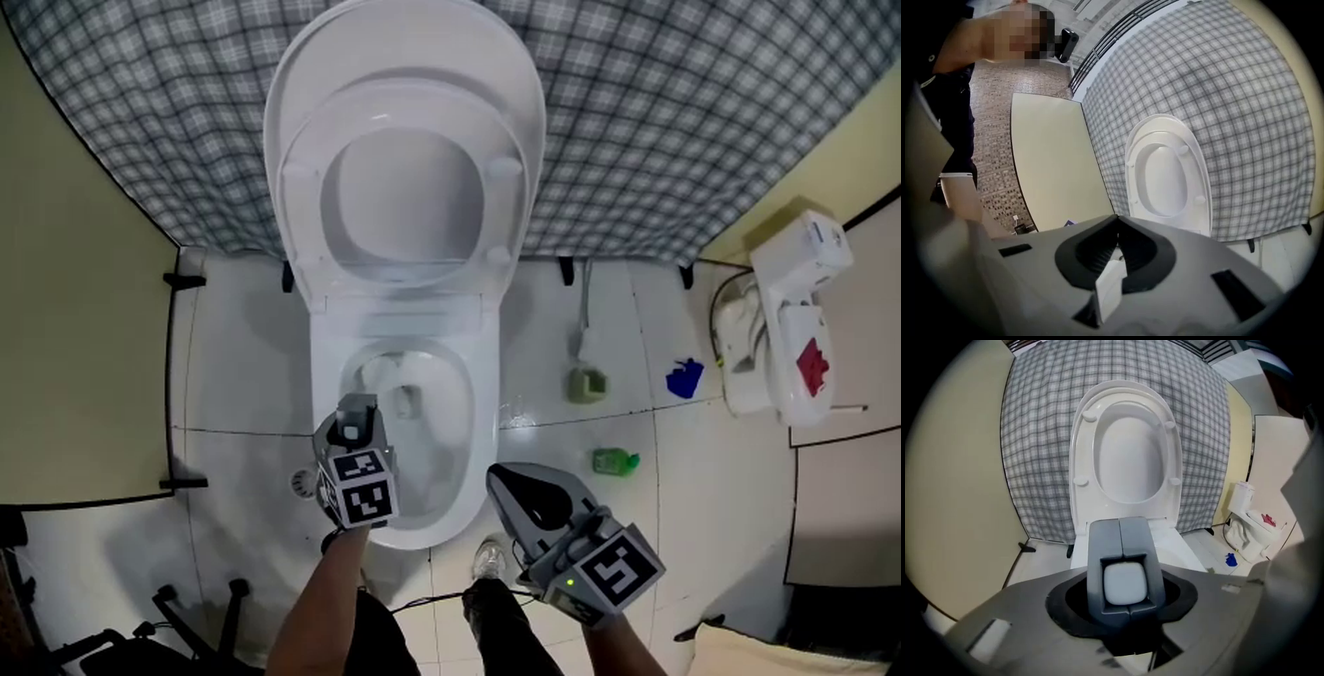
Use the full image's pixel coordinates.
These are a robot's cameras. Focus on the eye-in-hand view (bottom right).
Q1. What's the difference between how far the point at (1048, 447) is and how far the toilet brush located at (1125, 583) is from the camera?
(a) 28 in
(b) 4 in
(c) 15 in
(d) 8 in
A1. (c)

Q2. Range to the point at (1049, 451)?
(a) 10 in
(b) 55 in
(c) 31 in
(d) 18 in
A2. (d)

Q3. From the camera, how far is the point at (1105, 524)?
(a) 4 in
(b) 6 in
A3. (a)

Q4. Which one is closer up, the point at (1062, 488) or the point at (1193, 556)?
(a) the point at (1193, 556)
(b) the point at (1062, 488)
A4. (a)

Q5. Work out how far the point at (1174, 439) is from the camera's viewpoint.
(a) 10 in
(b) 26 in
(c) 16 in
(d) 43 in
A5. (a)

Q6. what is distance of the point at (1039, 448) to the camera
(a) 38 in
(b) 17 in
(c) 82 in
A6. (b)

